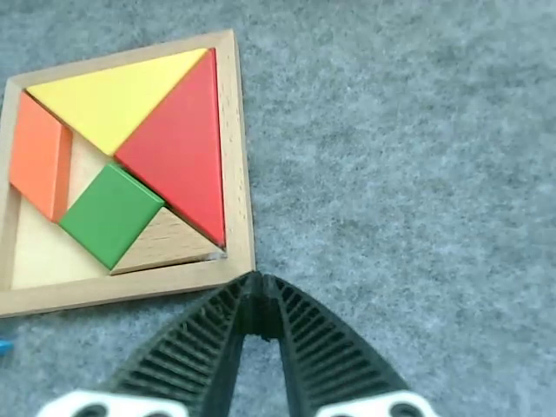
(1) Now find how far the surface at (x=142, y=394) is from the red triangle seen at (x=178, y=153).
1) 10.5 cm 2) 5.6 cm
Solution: 1
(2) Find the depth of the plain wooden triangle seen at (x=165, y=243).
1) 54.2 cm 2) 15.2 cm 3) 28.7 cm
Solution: 2
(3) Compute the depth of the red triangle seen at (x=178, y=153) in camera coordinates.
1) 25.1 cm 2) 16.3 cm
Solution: 2
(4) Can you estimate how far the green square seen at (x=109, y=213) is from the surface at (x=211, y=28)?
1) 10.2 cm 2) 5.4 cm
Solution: 1
